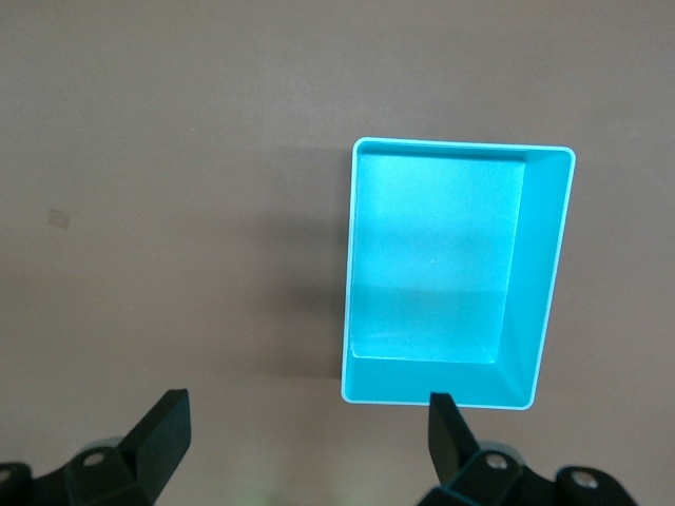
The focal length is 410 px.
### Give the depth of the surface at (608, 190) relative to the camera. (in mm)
It's 545 millimeters away.

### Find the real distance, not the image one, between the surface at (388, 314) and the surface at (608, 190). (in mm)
Roughly 341 millimeters in a straight line.

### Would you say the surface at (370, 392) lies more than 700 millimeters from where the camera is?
no

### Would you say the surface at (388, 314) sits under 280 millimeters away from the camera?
no

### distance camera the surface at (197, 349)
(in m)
Its depth is about 0.601 meters.

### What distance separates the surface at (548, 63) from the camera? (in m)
0.511 meters from the camera.

